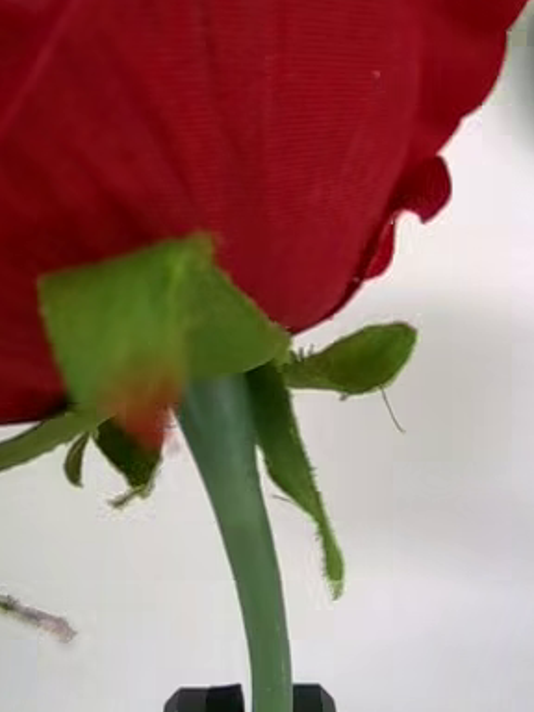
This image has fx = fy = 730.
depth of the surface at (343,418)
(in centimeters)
25.1 centimeters.

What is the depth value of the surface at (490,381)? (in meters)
0.248 meters.

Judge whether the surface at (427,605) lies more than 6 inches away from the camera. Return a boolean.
True

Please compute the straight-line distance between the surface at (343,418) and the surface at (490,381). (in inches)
2.0 inches.

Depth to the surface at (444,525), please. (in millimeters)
257 millimeters.

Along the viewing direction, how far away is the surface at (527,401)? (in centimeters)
24.9 centimeters.

